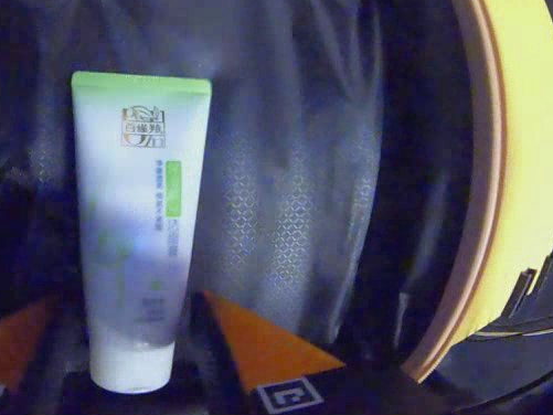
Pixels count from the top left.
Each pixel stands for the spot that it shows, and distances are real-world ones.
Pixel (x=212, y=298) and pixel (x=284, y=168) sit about seven centimetres from each other.
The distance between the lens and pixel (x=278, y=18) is fifteen centimetres.
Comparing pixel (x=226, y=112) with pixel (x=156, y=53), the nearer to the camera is pixel (x=156, y=53).
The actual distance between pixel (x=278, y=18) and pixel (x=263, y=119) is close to six centimetres.
